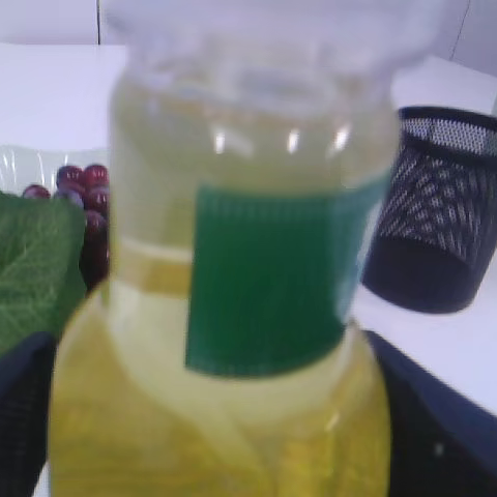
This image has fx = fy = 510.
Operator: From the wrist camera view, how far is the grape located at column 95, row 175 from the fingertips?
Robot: about 19.0 centimeters
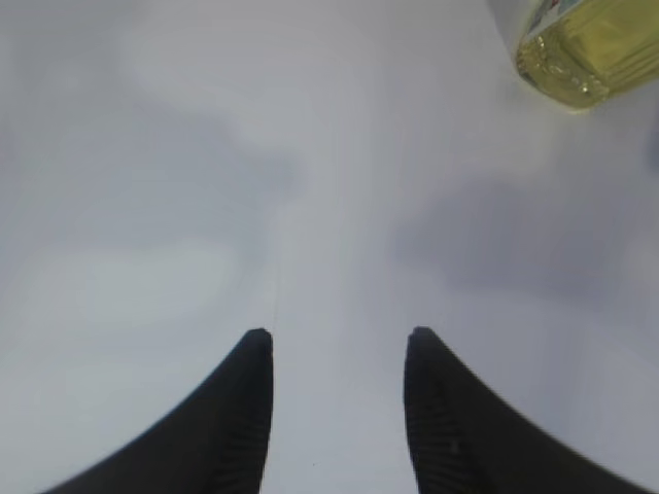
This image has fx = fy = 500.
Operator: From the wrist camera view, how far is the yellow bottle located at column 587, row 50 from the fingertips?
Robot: about 22.0 centimeters
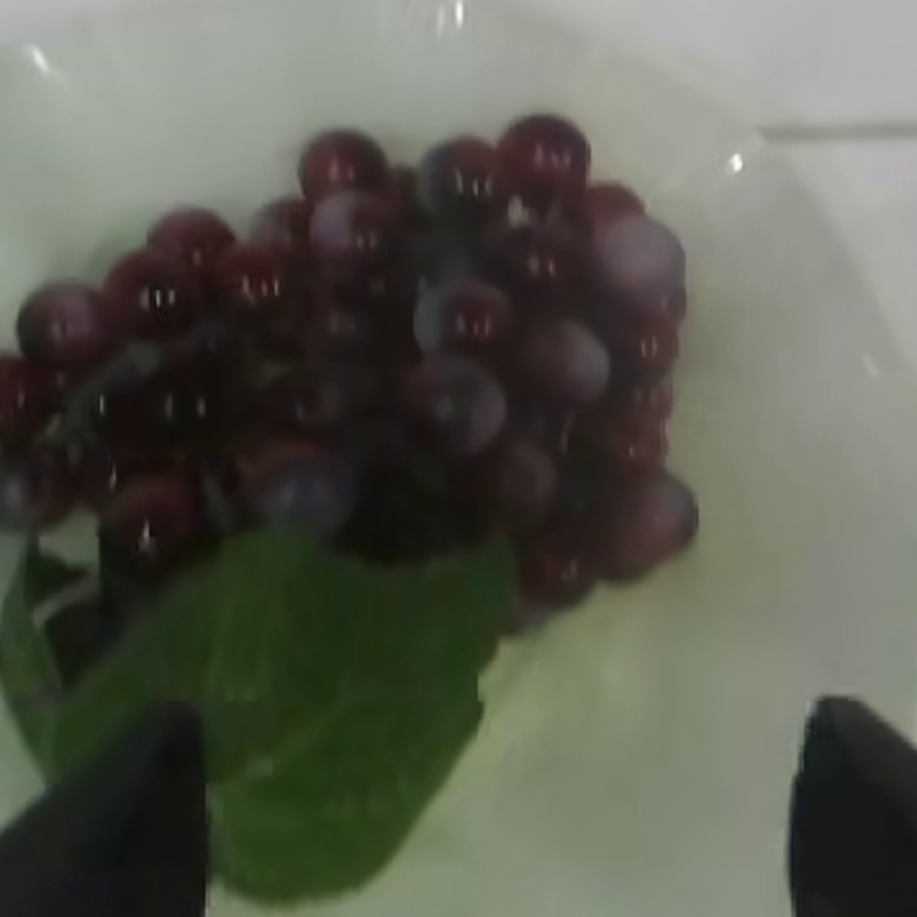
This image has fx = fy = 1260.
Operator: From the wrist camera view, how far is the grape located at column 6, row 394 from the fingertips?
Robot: about 16.1 centimeters
